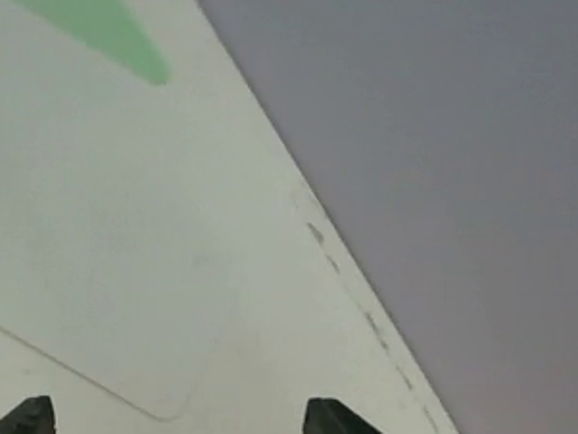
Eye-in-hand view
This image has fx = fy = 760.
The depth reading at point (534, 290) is 418 millimetres.
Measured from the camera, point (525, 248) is 415 millimetres away.
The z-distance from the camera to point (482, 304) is 449 millimetres.
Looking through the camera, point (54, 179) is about 469 millimetres away.
